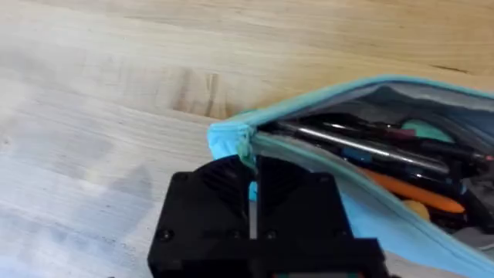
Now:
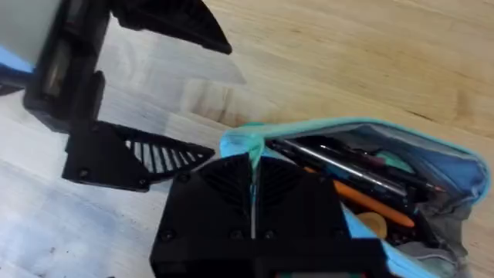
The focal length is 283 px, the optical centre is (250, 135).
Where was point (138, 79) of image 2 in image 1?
[108, 81]
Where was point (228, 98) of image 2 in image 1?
[214, 86]
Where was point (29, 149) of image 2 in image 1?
[1, 180]
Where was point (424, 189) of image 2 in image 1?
[471, 161]
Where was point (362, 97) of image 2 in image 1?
[374, 58]
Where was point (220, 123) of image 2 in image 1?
[208, 117]
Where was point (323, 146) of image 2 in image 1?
[334, 125]
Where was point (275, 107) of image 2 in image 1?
[271, 88]
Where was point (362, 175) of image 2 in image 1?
[388, 154]
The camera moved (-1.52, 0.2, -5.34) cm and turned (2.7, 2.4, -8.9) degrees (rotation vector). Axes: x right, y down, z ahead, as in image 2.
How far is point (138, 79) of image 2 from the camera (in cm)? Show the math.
Same point in image 1: (108, 81)
Lens distortion: small
Corrected for the turn = (108, 81) rotated by (-2.7, -2.4, 8.9) degrees = (104, 71)
Parallax in x = 104 - 138 = -34 px
Pixels from centre = 104 - 250 = -146 px
Depth = (focal length · move right - pixels from centre · move ahead) / parallax = (283 · (-1.52) - (-146) · (-5.34)) / (-34) = (-430.16 - 779.64) / (-34) = -1209.8 / (-34) = 35.6 cm
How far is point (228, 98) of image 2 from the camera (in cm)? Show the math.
Same point in image 1: (214, 86)
Lens distortion: small
Corrected for the turn = (214, 86) rotated by (-2.7, -2.4, 8.9) degrees = (209, 93)
Parallax in x = 209 - 228 = -19 px
Pixels from centre = 209 - 250 = -41 px
Depth = (focal length · move right - pixels from centre · move ahead) / parallax = (283 · (-1.52) - (-41) · (-5.34)) / (-19) = (-430.16 - 218.94) / (-19) = -649.1 / (-19) = 34.2 cm
